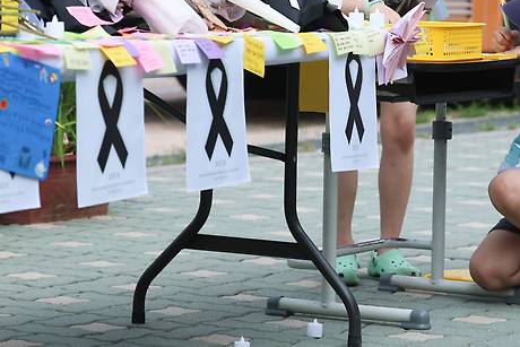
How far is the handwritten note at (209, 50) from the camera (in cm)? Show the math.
Endpoints: (198, 38), (220, 58)
Real span ≈ 7.7 cm
Apparent span = √((220 − 198)² + (58 − 38)²) = 30 px
Focal length ≈ 2830 px
Distance = focal length × real span / apparent span = 2830 × 7.7 / 30 = 726.4 cm
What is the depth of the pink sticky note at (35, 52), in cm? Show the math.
Endpoints: (16, 52), (61, 52)
Real span ≈ 10.0 cm
Apparent span = 61 − 16 = 45 px
Distance = focal length × real span / apparent span = 2830 × 10.0 / 45 = 628.9 cm
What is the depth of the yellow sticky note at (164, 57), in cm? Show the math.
Endpoints: (159, 39), (166, 75)
Real span ≈ 9.0 cm
Apparent span = √((166 − 159)² + (75 − 39)²) = 37 px
Distance = focal length × real span / apparent span = 2830 × 9.0 / 37 = 688.4 cm
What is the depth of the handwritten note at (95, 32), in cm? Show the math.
Endpoints: (80, 34), (106, 31)
Real span ≈ 6.6 cm
Apparent span = √((106 − 80)² + (34 − 31)²) = 26 px
Distance = focal length × real span / apparent span = 2830 × 6.6 / 26 = 718.4 cm
